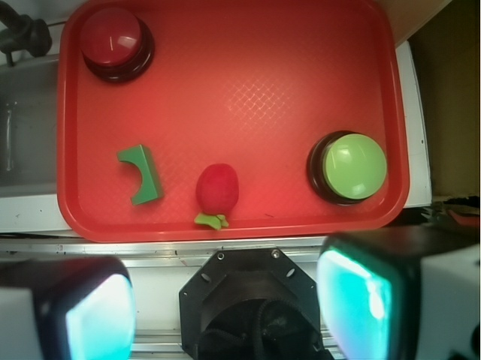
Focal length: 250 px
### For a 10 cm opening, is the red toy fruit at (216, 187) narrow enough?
yes

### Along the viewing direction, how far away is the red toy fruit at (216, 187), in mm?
about 247 mm

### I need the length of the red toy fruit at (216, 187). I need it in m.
about 0.066 m

